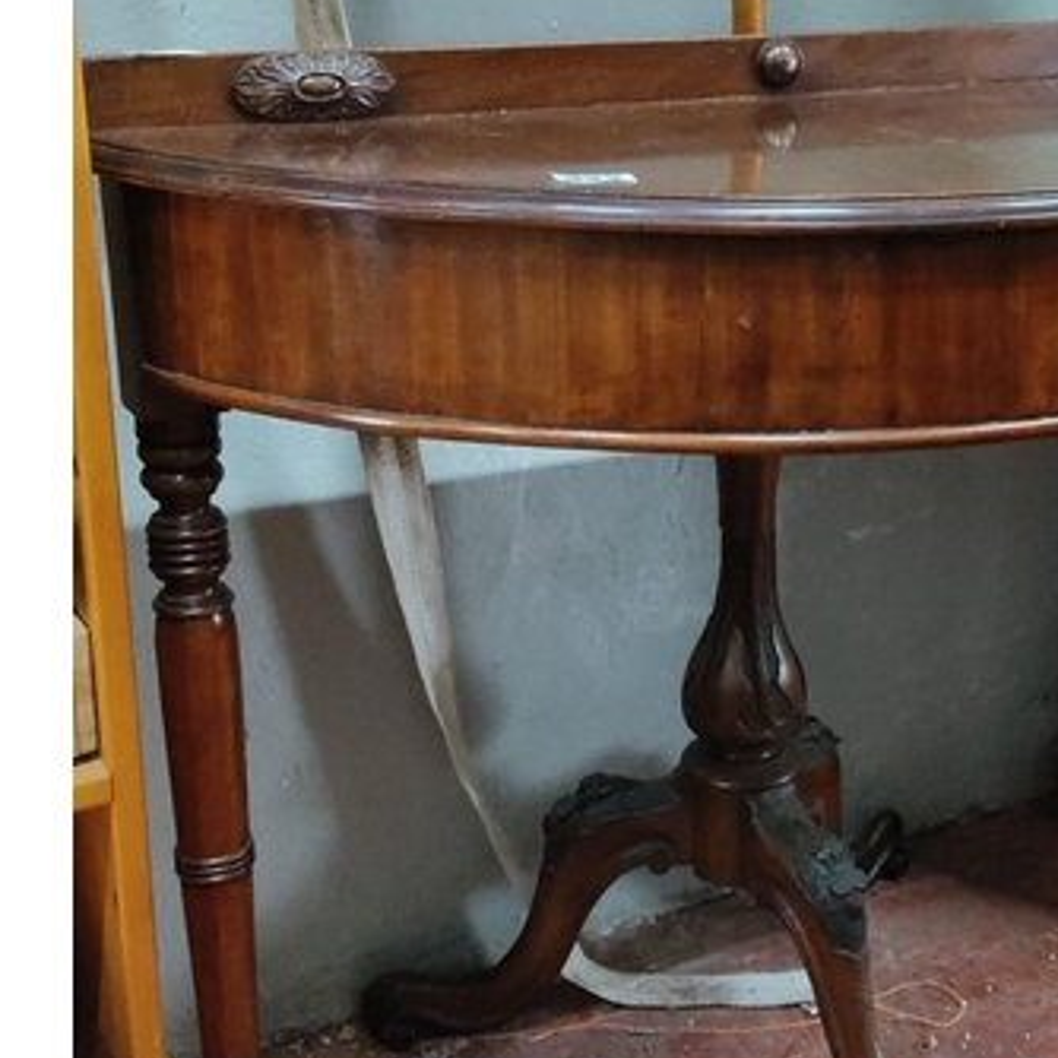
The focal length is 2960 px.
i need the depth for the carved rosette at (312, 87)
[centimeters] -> 198.4 centimeters
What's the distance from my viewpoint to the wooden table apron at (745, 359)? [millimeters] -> 1786 millimeters
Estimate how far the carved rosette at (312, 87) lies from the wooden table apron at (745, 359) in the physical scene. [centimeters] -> 40.9 centimeters
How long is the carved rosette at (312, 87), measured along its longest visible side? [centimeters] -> 10.8 centimeters
